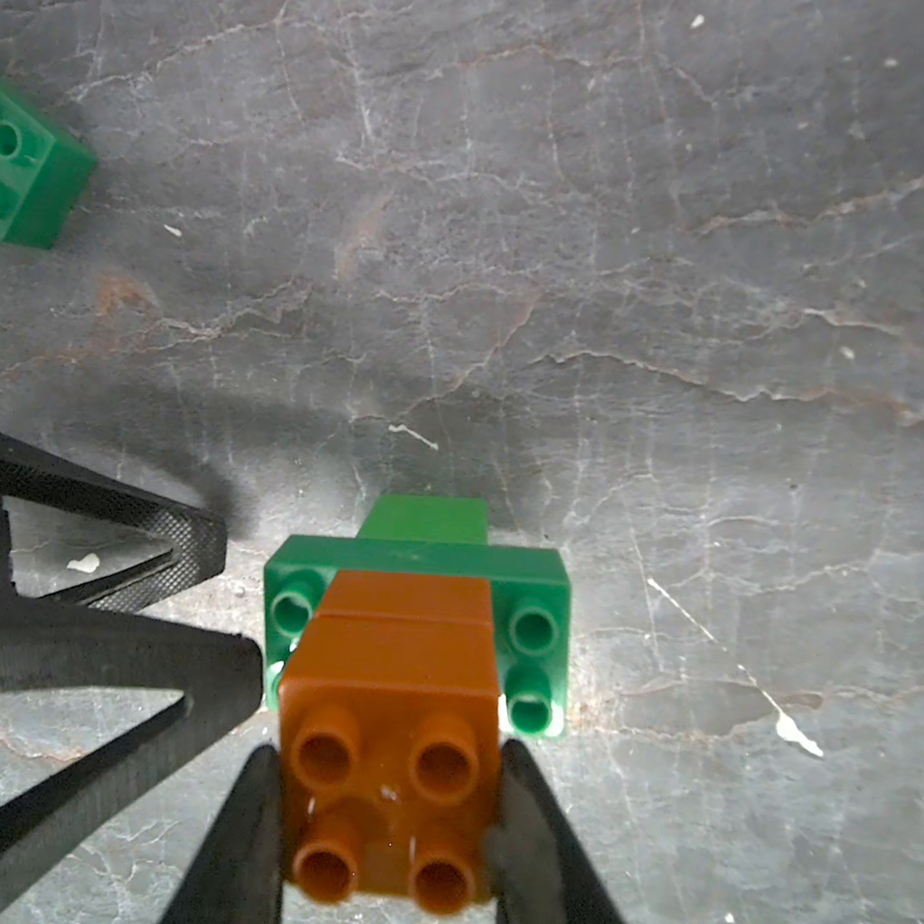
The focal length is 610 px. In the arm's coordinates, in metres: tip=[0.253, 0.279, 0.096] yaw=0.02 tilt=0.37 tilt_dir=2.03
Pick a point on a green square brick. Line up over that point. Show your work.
Green square brick: at (529, 579)
Where the gripper would land: (392, 771)
Error right in the image ≈ 0.022 m
Error up in the image ≈ 0.019 m
Image right, in the arm's axes = (cos(yaw), sin(yaw)) = (cos(0.02), sin(0.02)) = (1.000, 0.020)
Image up, in the arm's axes = (-sin(yaw), cos(yaw)) = (-0.020, 1.000)
Move = error right * image right + error up * image up = 0.022 * (1.000, 0.020) + 0.019 * (-0.020, 1.000) = (0.022, 0.019) m
New position = tip + move = (0.253, 0.279) + (0.022, 0.019) = (0.275, 0.298) m
Distance to move = sqrt(0.022^2 + 0.019^2) = 0.029 m
Lined up before moving (within 0.02 m)? 0.029 >= 0.02, so no
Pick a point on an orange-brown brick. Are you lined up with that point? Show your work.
Orange-brown brick: at (391, 689)
Where the gripper would land: (392, 771)
Error right in the image ≈ 0.001 m
Error up in the image ≈ 0.017 m
Image right, in the arm's axes = (cos(yaw), sin(yaw)) = (cos(0.02), sin(0.02)) = (1.000, 0.020)
Image up, in the arm's axes = (-sin(yaw), cos(yaw)) = (-0.020, 1.000)
Move = error right * image right + error up * image up = 0.001 * (1.000, 0.020) + 0.017 * (-0.020, 1.000) = (0.001, 0.017) m
New position = tip + move = (0.253, 0.279) + (0.001, 0.017) = (0.254, 0.296) m
Distance to move = sqrt(0.001^2 + 0.017^2) = 0.017 m
Lined up (within 0.02 m)? 0.017 < 0.02, so yes
